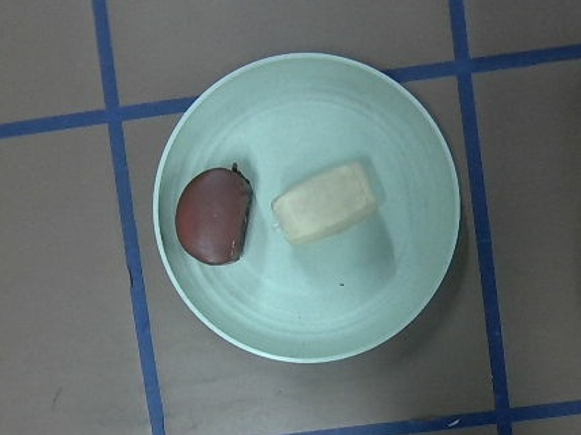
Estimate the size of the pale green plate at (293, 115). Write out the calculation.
True size ~ 19.9 cm
Edges: (306, 54), (306, 361)
Apparent size = 361 - 54 = 307 px
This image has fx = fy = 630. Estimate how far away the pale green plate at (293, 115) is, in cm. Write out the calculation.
Depth = focal length * true size / apparent size = 630 * 19.9 / 307 = 40.8 cm
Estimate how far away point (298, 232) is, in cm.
39.5
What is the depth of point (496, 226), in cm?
43.0
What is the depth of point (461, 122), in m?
0.426
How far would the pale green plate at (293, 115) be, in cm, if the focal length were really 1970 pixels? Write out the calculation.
Depth = focal length * true size / apparent size = 1970 * 19.9 / 307 = 127.7 cm
